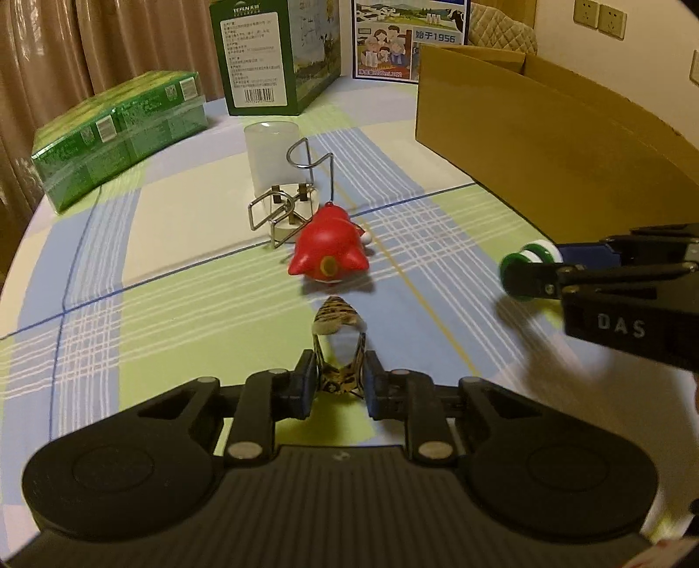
Seen from the camera, pixel x=549, y=369 lies at a depth of 7.0 in.
The distance from pixel x=519, y=411 to pixel x=96, y=353 is 10.4 in.
Pixel x=96, y=353 is at a depth of 7.6 in.
The camera sees pixel x=519, y=411 at a depth of 2.9 in.
Pixel x=195, y=397 and pixel x=181, y=238 are 9.0 in apart.
The range from the camera to pixel x=226, y=406 is 3.7 in.
